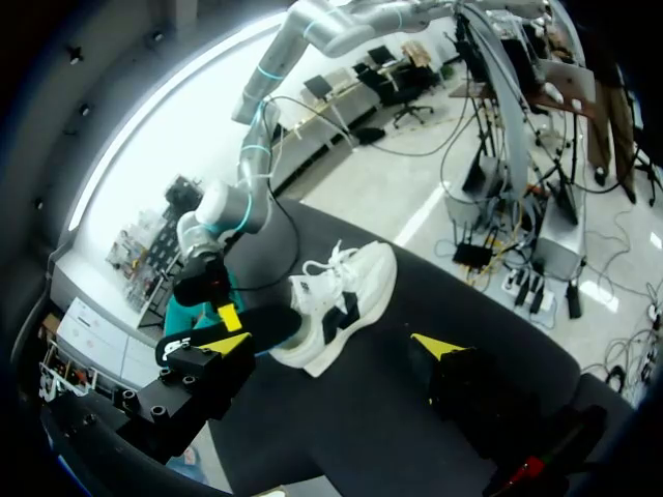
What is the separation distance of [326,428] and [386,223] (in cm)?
151.6

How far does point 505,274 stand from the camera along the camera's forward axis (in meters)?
0.783

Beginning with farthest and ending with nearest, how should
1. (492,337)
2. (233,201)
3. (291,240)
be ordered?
(291,240) → (233,201) → (492,337)

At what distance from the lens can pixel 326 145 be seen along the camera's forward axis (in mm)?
3389

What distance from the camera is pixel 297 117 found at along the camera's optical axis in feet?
9.247

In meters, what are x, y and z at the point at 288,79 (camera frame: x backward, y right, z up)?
(-2.505, -0.666, 2.671)

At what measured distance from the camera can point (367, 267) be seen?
375mm

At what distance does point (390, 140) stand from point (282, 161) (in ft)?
5.428

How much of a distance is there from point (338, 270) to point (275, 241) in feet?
1.479

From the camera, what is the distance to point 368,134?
2.627 m

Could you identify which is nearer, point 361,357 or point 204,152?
point 361,357

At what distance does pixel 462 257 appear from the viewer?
976mm

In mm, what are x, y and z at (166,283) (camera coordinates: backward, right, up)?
(-2700, -2607, -458)

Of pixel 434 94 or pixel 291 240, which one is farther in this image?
pixel 434 94

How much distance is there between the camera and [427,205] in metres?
1.484

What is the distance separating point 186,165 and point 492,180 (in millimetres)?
3247

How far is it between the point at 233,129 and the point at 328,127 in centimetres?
157.5

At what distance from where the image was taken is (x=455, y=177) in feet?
4.896

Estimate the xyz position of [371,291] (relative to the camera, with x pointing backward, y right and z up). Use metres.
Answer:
(-0.361, 0.066, -0.063)

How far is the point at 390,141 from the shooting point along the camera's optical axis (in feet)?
8.036

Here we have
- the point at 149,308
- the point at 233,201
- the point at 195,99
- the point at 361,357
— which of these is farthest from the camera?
the point at 149,308

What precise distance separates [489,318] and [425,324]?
0.106 m

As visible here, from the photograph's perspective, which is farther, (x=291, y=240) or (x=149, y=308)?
(x=149, y=308)
